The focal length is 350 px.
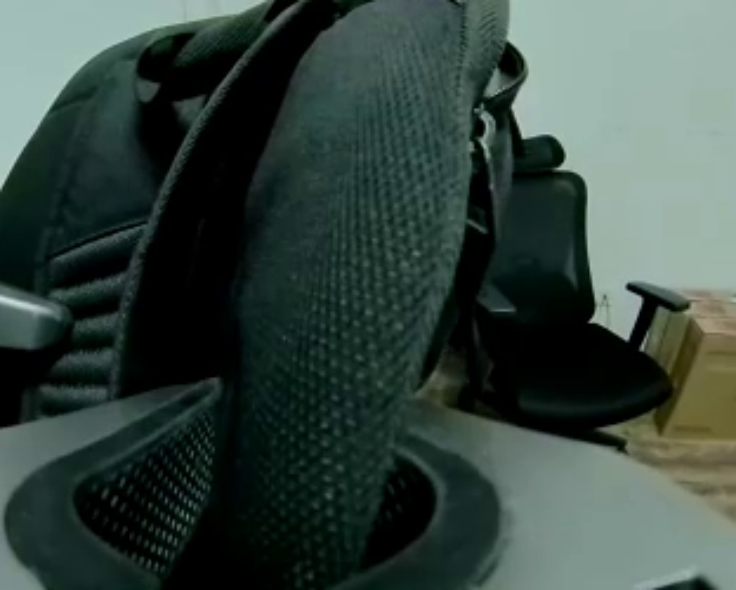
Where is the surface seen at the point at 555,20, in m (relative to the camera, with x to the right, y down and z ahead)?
(0.902, -1.091, 1.264)

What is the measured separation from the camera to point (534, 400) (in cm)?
103.7

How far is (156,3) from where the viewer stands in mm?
1114

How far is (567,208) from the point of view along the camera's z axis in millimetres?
1483

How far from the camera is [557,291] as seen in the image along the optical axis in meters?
1.494

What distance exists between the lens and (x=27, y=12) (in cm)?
64.1

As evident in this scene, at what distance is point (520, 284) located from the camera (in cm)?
150.7

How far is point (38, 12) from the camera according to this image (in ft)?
2.233

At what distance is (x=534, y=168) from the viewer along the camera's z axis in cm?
149.2

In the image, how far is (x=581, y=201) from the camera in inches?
58.16
